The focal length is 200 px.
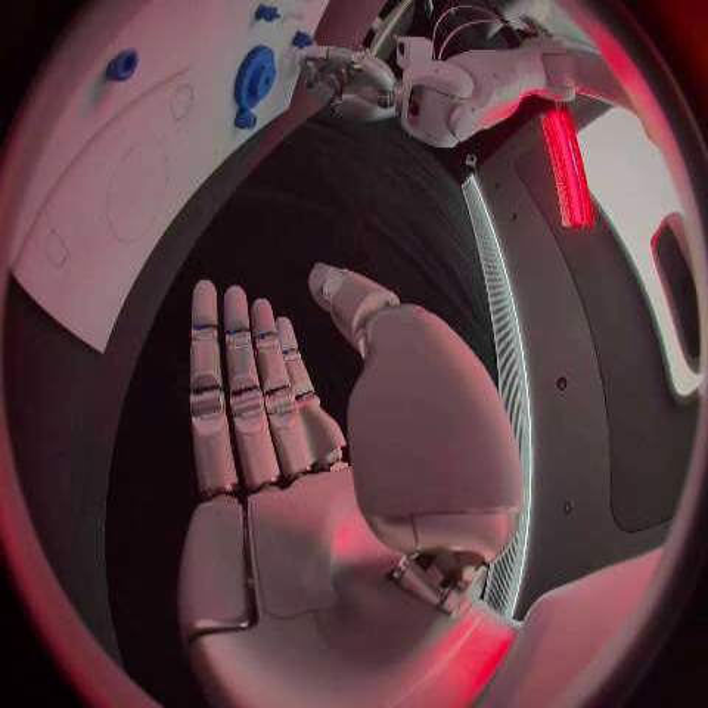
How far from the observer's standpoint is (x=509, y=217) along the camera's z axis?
1.507 metres

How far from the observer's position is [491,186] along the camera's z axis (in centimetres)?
171.2

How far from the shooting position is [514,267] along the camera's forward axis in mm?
1470

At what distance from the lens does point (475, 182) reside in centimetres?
196.8
